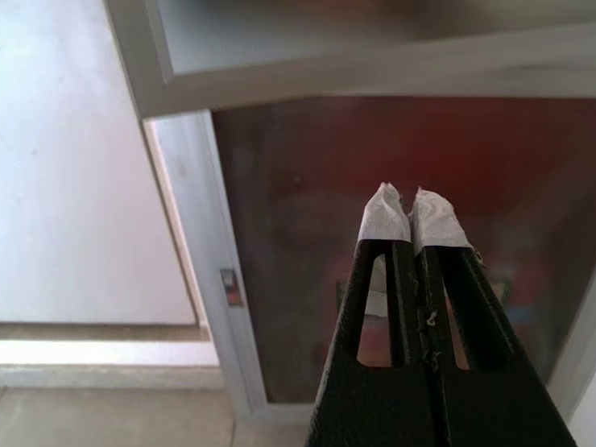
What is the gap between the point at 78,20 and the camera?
2.723 ft

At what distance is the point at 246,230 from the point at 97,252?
0.505 metres

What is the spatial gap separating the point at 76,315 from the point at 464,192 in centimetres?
98.7

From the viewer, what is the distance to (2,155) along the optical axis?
1006mm

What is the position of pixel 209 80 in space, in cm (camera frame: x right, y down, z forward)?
(-6.9, -11.5, 43.3)

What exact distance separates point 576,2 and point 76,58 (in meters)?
0.732

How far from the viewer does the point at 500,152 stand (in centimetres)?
64.0

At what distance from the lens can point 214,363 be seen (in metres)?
1.315

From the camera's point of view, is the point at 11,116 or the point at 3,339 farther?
the point at 3,339

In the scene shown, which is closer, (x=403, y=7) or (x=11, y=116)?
(x=403, y=7)

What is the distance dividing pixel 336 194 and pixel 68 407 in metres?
1.025

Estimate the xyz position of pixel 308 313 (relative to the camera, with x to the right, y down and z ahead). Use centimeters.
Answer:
(2.2, 15.2, 88.2)

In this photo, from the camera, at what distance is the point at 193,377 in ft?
4.422

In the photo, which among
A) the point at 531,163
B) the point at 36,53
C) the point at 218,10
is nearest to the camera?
the point at 218,10

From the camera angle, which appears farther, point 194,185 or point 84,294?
point 84,294

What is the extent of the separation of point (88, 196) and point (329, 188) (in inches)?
21.82

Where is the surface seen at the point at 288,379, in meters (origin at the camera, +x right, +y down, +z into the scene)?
(-0.014, 0.301, 1.013)

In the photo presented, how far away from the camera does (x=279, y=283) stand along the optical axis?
2.751 feet

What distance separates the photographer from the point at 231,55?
1.388 feet

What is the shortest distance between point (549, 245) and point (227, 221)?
47.1 centimetres

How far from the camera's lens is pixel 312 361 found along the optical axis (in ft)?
3.182

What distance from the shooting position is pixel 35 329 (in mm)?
1319

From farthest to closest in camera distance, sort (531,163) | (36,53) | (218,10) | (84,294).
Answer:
(84,294) > (36,53) > (531,163) > (218,10)
